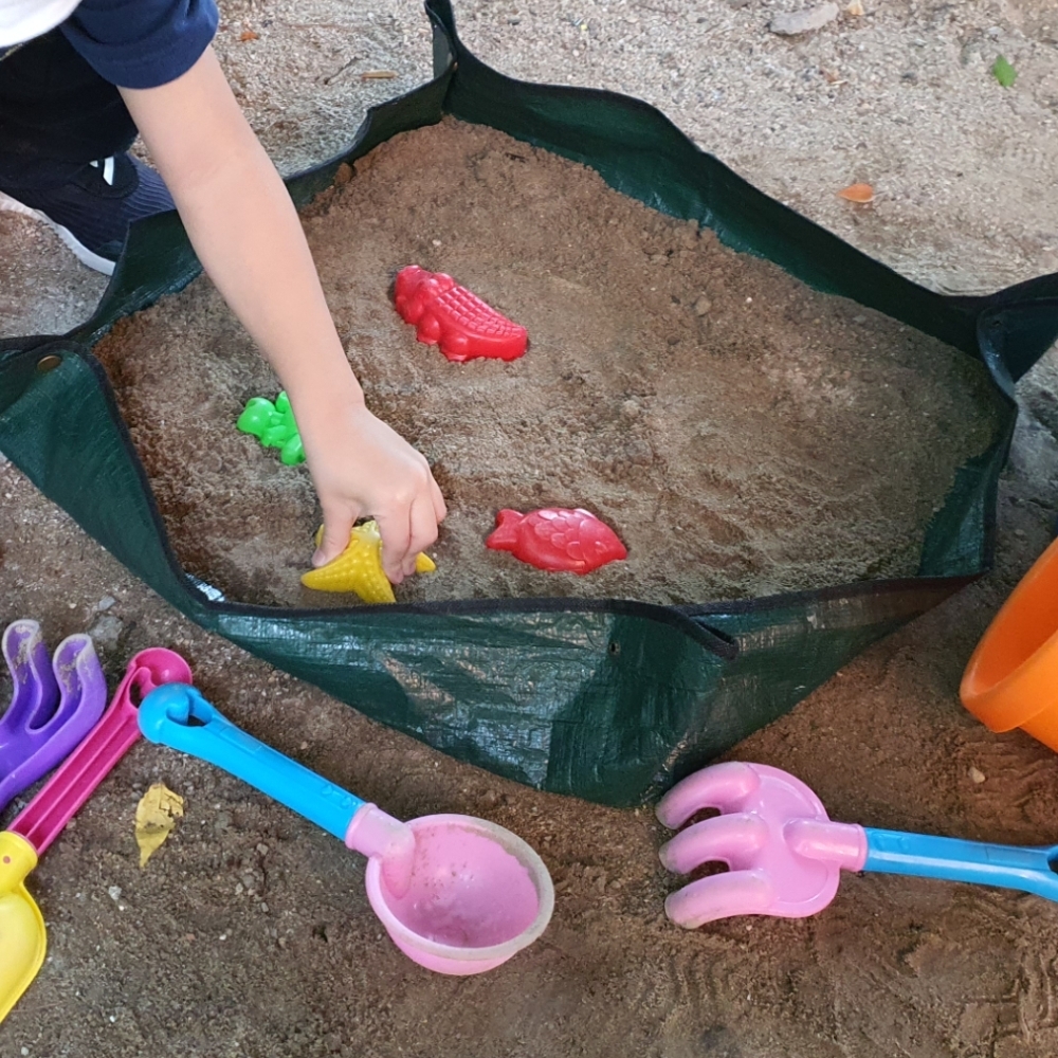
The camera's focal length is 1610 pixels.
depth from camera for the yellow plastic toy piece at pixel column 360, row 567
[cm] Answer in JSON.
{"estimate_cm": 76.2}
depth from camera for the pink sand shovel at pixel column 406, row 861
[cm] Answer in JSON.
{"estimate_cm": 69.2}
depth from camera for the rake prong at pixel column 716, row 842
[cm] Answer in JSON.
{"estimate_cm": 69.1}
depth from camera for the blue shovel handle at pixel column 242, row 755
[cm] Answer in JSON.
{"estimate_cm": 70.7}
